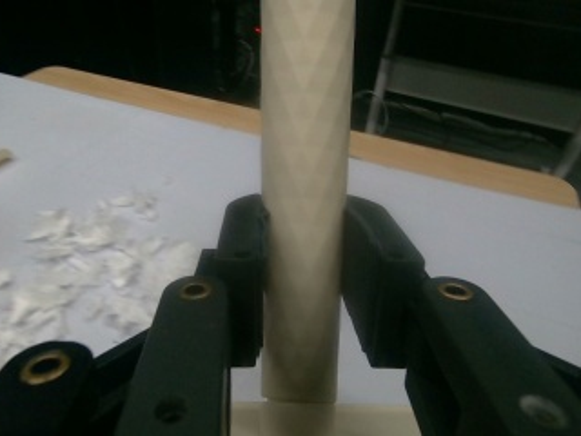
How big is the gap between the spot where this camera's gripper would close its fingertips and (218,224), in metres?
0.25

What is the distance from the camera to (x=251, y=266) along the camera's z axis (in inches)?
2.91

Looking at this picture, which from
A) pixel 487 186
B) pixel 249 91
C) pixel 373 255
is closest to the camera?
pixel 373 255

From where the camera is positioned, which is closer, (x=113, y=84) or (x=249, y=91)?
(x=113, y=84)

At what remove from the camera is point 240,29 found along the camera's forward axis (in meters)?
1.79

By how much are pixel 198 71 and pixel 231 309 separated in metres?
1.77

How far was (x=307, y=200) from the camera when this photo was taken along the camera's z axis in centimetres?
9.0

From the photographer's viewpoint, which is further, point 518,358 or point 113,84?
point 113,84

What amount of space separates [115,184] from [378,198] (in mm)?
262

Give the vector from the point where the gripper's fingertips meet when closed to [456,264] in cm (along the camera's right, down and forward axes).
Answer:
(13.4, 3.2, 22.1)

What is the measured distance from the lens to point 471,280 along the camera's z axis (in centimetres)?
32.0

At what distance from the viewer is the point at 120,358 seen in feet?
0.22

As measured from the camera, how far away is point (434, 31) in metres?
1.46

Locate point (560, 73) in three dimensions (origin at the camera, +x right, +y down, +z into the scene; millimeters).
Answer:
(945, -508, 1428)

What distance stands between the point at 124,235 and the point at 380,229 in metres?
0.30

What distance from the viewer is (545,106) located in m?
1.50

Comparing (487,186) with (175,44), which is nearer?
(487,186)

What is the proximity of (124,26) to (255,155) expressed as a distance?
127.8cm

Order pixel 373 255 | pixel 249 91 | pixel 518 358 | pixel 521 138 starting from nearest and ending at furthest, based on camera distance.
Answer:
pixel 518 358
pixel 373 255
pixel 521 138
pixel 249 91

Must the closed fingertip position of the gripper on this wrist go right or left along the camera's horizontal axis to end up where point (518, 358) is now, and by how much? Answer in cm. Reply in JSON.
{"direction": "right", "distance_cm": 2.9}

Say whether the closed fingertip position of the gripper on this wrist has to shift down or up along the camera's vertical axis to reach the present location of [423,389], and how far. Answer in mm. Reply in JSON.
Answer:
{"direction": "down", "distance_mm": 24}

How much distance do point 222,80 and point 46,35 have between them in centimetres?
72.7

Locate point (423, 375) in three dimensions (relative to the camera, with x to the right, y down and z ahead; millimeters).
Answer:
(24, 28, 72)

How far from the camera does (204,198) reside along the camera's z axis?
1.238 ft

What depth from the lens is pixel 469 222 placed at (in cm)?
37.4

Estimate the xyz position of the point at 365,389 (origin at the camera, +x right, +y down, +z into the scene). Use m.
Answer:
(0.046, 0.107, 0.247)
